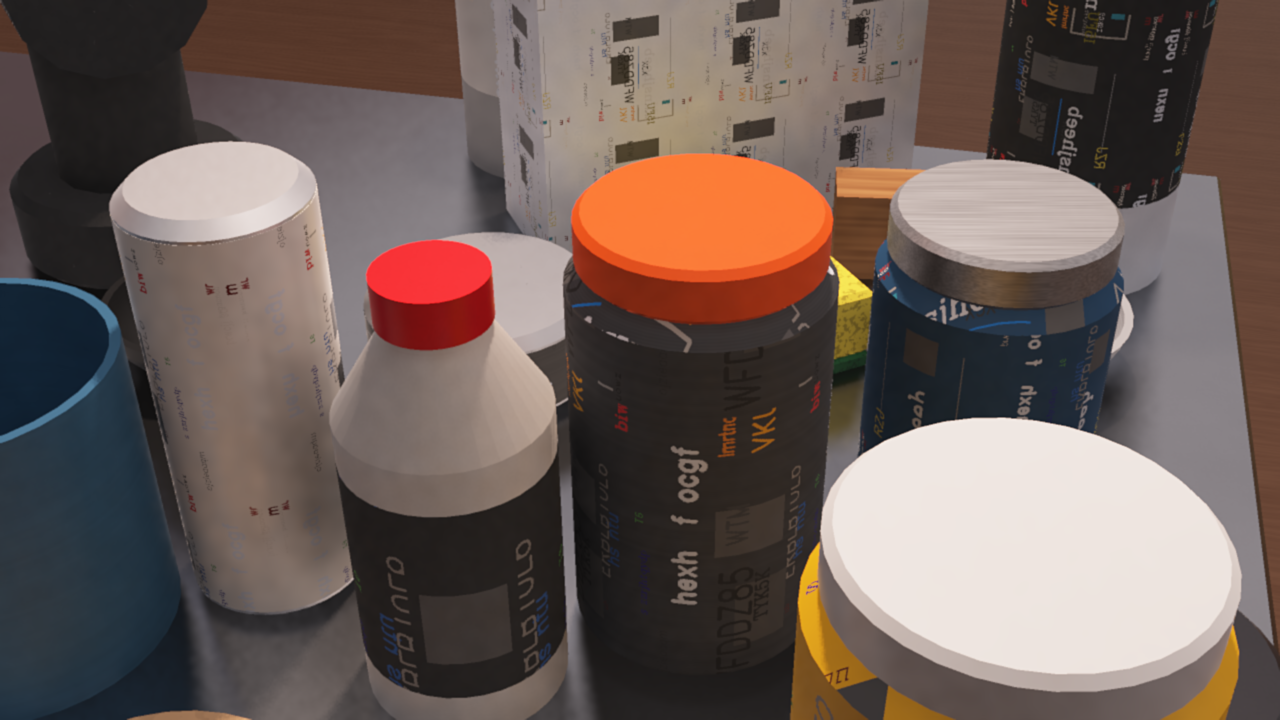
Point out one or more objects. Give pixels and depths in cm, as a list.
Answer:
- can (241,366): 39.3 cm
- jar (698,406): 36.6 cm

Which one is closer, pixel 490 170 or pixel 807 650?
pixel 807 650

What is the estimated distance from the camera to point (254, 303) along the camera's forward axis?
1.263 feet

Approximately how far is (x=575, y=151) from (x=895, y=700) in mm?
361

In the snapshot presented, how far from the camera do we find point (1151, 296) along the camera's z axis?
59.3 centimetres

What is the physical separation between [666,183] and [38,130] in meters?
0.463

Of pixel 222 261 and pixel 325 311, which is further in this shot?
pixel 325 311

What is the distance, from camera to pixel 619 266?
1.166ft

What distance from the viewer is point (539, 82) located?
1.854 feet

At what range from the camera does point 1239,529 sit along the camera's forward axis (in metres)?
0.475

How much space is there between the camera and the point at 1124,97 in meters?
0.544

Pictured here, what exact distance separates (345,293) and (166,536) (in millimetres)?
179

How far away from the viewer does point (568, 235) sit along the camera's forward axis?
0.603m

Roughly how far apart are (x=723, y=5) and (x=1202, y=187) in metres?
0.248

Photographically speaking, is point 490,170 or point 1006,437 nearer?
point 1006,437

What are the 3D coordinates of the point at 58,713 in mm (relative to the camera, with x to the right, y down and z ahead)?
(-162, 98, 415)

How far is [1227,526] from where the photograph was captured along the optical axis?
18.77 inches

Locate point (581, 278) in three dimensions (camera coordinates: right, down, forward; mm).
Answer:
(-15, -20, 372)
